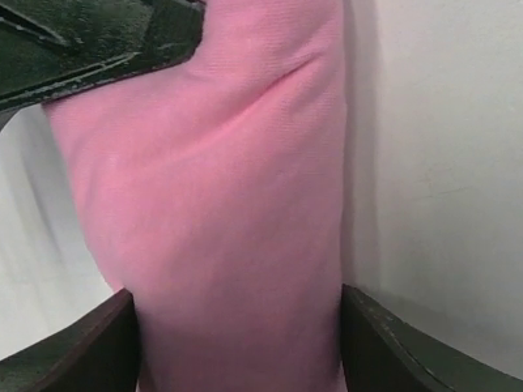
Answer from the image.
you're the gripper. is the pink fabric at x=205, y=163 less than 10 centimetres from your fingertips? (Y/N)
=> Y
